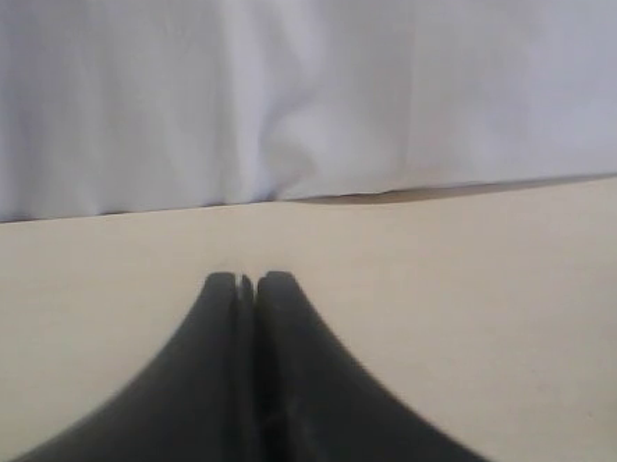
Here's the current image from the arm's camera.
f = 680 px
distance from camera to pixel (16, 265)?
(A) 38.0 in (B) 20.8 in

B

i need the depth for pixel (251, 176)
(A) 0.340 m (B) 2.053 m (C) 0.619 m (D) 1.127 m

C

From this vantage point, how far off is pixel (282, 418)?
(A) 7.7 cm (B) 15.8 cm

A

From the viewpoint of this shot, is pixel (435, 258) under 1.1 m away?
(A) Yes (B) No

A

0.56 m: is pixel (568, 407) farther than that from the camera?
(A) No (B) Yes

A

